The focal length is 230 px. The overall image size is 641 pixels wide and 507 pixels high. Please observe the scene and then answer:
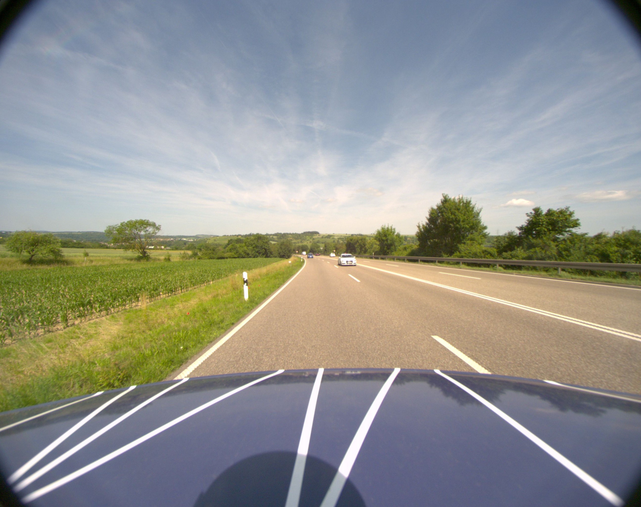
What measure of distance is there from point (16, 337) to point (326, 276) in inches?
507

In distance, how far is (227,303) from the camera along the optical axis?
27.0ft

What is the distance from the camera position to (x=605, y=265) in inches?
455

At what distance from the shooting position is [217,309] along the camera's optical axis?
701 centimetres

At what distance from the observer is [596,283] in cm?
974

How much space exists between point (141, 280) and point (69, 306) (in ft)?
34.7

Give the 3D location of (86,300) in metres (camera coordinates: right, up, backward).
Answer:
(-11.20, -2.14, -10.72)

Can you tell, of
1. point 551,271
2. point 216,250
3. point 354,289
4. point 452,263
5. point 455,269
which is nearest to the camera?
point 354,289

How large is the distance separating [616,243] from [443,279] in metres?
8.36

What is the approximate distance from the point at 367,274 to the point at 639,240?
1363cm

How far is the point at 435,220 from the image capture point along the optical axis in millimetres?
27934

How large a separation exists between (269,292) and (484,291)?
342 inches

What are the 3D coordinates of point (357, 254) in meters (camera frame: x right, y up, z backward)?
(9.78, 0.31, -61.43)

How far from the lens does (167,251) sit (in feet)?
202

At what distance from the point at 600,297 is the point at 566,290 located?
135cm

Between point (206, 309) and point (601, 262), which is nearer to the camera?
point (206, 309)

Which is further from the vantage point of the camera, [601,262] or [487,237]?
[487,237]

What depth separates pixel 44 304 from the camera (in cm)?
964

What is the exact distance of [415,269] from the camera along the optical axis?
19.9 m

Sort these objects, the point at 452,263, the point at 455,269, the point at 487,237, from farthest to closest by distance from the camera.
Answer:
the point at 487,237, the point at 452,263, the point at 455,269

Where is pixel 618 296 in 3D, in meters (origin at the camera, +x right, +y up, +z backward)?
(10.00, -1.38, -7.60)

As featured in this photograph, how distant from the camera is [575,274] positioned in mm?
12421

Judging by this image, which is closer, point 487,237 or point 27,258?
point 487,237
